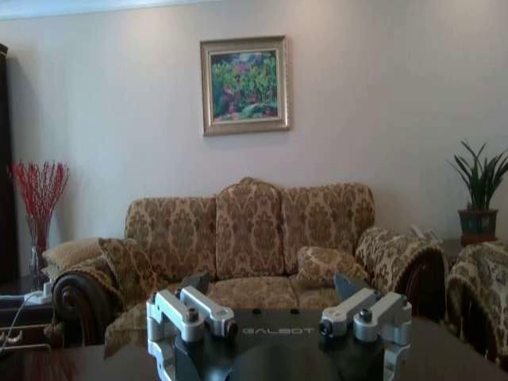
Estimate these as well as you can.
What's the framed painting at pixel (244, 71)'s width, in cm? 77.4 cm wide.
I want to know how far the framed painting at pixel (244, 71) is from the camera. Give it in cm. The camera is 235.1 cm from the framed painting at pixel (244, 71).
